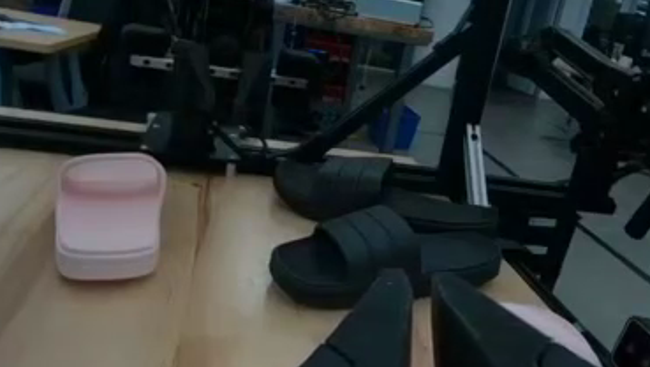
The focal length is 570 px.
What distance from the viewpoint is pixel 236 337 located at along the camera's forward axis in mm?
423

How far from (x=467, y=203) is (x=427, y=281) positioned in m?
0.235

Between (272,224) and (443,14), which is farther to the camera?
(443,14)

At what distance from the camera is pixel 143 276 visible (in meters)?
0.468

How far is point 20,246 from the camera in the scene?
504 mm

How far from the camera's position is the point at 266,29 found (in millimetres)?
598

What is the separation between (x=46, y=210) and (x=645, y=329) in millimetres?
550

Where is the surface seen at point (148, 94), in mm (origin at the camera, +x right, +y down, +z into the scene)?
(-180, -91, 604)

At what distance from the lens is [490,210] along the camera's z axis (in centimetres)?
66.3

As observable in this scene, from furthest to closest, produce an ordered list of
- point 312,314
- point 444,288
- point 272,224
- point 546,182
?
point 546,182 > point 272,224 > point 312,314 > point 444,288

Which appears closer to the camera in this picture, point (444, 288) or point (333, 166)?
point (444, 288)

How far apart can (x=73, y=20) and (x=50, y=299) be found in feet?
7.997

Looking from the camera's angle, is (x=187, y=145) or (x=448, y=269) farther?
(x=187, y=145)

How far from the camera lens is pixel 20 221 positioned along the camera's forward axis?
54.6 centimetres

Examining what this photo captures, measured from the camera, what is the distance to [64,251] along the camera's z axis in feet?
1.483

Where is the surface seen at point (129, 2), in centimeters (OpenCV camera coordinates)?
(-79.7, -74.0, 242.7)

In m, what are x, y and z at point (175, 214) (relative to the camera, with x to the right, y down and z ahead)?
(-0.157, 0.033, 0.618)

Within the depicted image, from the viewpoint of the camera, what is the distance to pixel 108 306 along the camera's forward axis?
1.441 ft

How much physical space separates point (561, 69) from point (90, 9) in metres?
2.346

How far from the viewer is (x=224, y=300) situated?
0.471 m

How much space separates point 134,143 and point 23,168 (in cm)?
13.5

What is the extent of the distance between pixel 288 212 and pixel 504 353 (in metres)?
0.608

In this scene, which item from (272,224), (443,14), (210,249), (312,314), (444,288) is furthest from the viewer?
(443,14)
